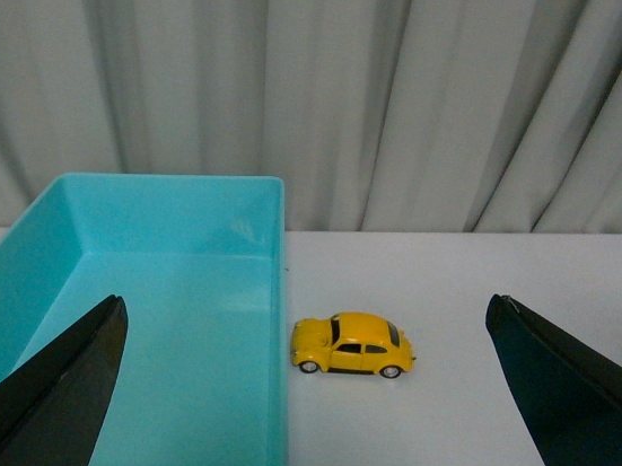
the yellow beetle toy at [353, 343] alignment move from the gripper's centerline ... 0.07 metres right and 0.22 metres down.
remaining stroke from the jaw tips to the yellow beetle toy at [353, 343] ... 0.19 metres.
